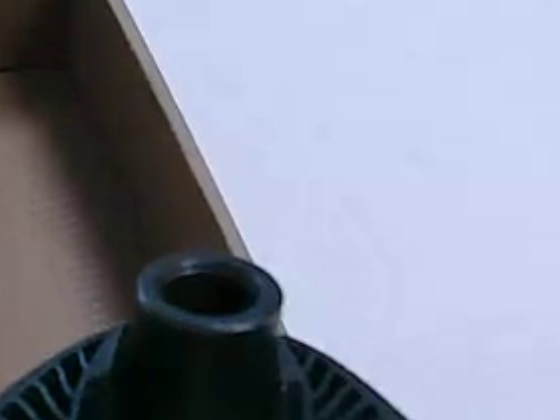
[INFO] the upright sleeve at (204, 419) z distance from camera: 0.12 m
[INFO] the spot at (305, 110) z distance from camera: 0.31 m
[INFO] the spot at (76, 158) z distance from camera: 0.28 m
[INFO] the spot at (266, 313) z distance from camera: 0.12 m
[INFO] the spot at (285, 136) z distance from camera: 0.30 m
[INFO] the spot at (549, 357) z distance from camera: 0.27 m
